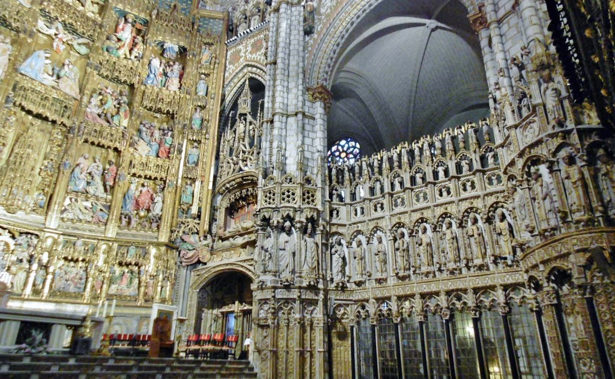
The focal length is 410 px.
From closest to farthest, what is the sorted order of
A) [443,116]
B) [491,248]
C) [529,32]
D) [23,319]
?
[23,319] → [529,32] → [491,248] → [443,116]

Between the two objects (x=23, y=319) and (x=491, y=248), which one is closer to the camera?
(x=23, y=319)

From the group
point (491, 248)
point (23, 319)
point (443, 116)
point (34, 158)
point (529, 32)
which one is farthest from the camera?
point (443, 116)

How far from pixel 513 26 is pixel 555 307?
21.9ft

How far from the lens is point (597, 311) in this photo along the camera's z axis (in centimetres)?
685

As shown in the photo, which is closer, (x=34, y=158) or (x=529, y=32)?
(x=529, y=32)

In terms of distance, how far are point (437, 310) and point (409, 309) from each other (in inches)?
31.9

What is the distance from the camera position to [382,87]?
67.6 feet

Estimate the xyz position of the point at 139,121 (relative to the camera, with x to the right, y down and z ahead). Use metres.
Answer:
(-7.00, -2.86, 17.25)

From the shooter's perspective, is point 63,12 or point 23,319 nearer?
point 23,319

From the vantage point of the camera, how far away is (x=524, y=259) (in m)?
8.70

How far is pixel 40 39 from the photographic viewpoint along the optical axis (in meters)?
15.5

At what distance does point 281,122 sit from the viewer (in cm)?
1446

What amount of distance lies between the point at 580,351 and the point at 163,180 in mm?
14695

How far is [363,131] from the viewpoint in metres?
22.4

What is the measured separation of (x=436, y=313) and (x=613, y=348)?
200 inches

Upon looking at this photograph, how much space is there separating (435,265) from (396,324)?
6.66 feet

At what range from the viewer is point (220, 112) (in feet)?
62.7

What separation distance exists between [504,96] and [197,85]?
44.5ft

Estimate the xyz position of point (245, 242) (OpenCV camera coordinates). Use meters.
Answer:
(-2.21, 1.92, 14.84)

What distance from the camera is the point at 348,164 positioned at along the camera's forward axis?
1487 cm

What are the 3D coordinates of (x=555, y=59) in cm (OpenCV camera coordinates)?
(493, -259, 821)

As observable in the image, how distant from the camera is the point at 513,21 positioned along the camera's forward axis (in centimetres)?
1019
